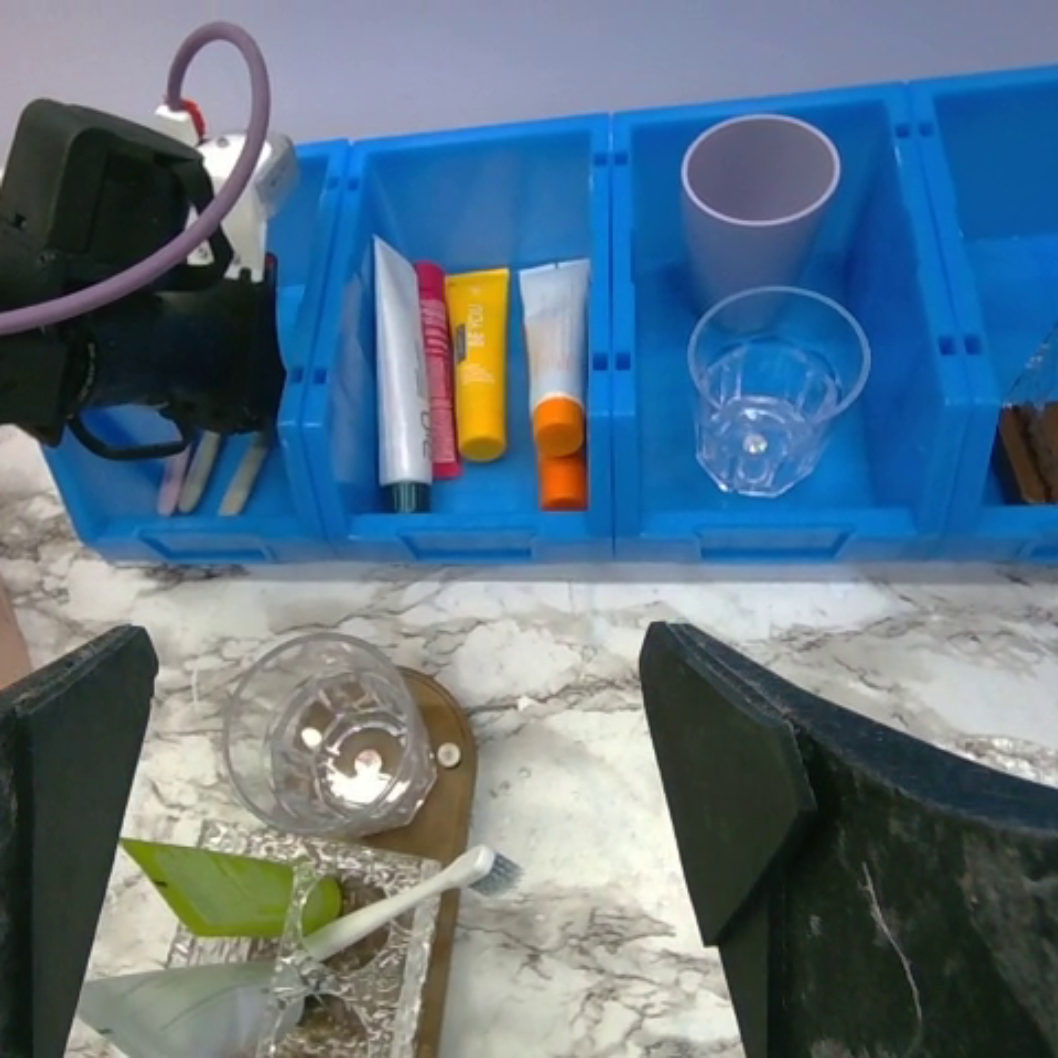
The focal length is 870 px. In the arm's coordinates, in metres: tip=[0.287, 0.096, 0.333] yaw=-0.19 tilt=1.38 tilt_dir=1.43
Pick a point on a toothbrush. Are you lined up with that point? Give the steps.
Toothbrush: pixel (479, 869)
Spot straight below the gripper: (555, 870)
Gap right in the image ≈ -0.011 m
Gap up in the image ≈ -0.019 m
Image right, in the arm's axes = (cos(yaw), sin(yaw)) = (cos(-0.19), sin(-0.19)) = (0.982, -0.189)
Image up, in the arm's axes = (-sin(yaw), cos(yaw)) = (0.189, 0.982)
Move = gap right · image right + gap up · image up = -0.011 · (0.982, -0.189) + (-0.019) · (0.189, 0.982) = (-0.014, -0.017) m
New position = tip + move = (0.287, 0.096) + (-0.014, -0.017) = (0.273, 0.079) m
Length of the move = √((-0.014)² + (-0.017)²) = 0.022 m
Lined up (within 0.02 m)? 0.022 ≥ 0.02, so no
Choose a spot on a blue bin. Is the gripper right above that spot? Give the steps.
Blue bin: pixel (512, 197)
Spot straight below the gripper: (555, 870)
Gap right in the image ≈ 0.009 m, ignoring height (the point only appears left of the landing spot because of the viewpoint)
Gap up in the image ≈ 0.377 m
Image right, in the arm's axes = (cos(yaw), sin(yaw)) = (cos(-0.19), sin(-0.19)) = (0.982, -0.189)
Image up, in the arm's axes = (-sin(yaw), cos(yaw)) = (0.189, 0.982)
Move = gap right · image right + gap up · image up = 0.009 · (0.982, -0.189) + 0.377 · (0.189, 0.982) = (0.080, 0.369) m
New position = tip + move = (0.287, 0.096) + (0.080, 0.369) = (0.367, 0.465) m
Length of the move = √(0.080² + 0.369²) = 0.378 m
Lined up (within 0.02 m)? 0.378 ≥ 0.02, so no
